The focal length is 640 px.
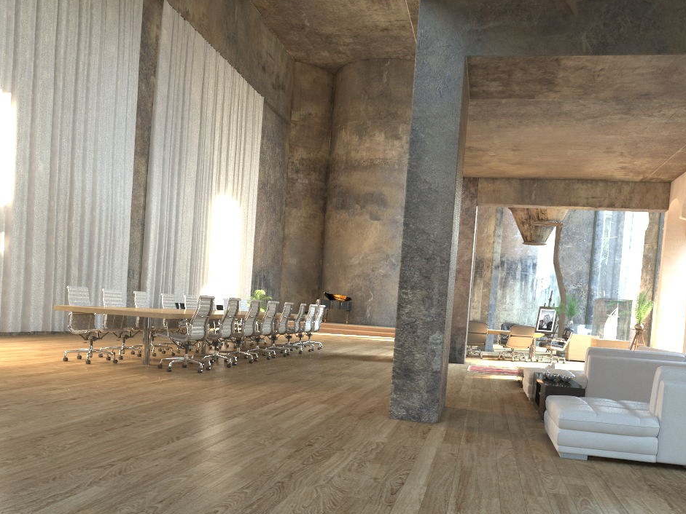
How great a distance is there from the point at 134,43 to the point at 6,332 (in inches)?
309

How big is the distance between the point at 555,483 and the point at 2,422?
12.4 ft

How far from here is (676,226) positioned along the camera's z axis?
12.6 metres

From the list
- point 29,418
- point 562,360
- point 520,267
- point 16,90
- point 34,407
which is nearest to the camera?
point 29,418

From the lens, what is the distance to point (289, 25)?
84.2ft

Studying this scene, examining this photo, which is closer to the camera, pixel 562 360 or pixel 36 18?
pixel 36 18

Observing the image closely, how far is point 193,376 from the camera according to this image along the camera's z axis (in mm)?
7851

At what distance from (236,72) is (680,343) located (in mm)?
16335

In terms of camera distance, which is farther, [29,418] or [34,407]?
[34,407]

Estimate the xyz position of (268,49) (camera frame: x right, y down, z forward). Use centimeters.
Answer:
(-285, -792, 2593)

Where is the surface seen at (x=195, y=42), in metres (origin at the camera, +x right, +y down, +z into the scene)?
(-4.24, -6.12, 19.48)

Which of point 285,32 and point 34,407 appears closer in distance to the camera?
point 34,407

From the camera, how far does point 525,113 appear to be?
9205 millimetres

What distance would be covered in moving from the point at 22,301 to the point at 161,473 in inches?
415

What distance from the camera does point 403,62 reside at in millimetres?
28051

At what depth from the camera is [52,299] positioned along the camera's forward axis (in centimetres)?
1337

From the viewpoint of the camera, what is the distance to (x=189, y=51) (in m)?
19.0

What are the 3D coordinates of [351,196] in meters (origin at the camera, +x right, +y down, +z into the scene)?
(0.38, -2.53, 28.04)

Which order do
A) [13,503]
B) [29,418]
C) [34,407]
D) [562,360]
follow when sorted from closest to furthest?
[13,503] → [29,418] → [34,407] → [562,360]

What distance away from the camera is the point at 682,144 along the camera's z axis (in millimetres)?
10082

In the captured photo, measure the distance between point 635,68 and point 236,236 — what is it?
59.4 feet

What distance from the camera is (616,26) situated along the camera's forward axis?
18.5 ft

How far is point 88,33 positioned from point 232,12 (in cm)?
876
